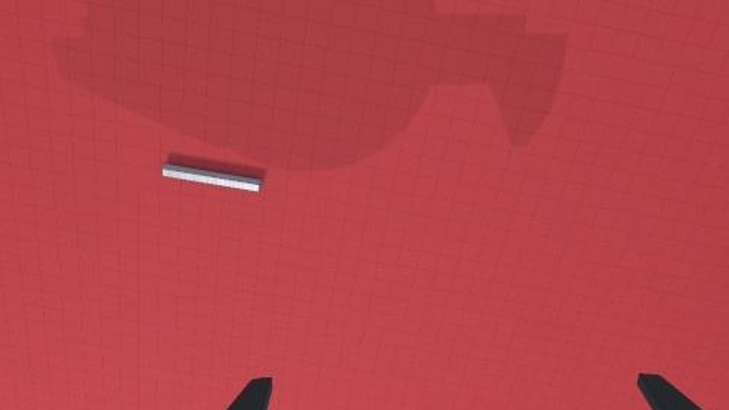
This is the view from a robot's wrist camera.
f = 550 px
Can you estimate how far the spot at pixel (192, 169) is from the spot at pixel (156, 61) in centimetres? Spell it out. Five centimetres.
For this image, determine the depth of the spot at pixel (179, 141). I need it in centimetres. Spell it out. Twenty-four centimetres.
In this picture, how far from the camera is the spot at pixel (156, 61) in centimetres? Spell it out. Twenty-three centimetres.
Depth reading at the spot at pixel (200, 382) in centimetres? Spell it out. Thirty centimetres.
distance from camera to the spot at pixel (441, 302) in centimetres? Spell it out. Twenty-seven centimetres.
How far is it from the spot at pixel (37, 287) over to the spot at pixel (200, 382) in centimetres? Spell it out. Nine centimetres.
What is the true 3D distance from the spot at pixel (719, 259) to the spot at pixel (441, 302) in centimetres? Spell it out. Thirteen centimetres.
